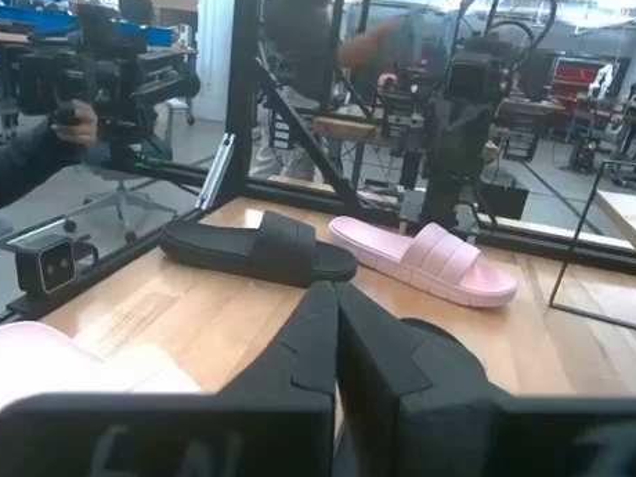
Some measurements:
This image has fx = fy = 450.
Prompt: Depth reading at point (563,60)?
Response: 164.2 inches

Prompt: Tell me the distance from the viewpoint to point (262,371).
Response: 2.5 inches

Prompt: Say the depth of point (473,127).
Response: 21.5 inches

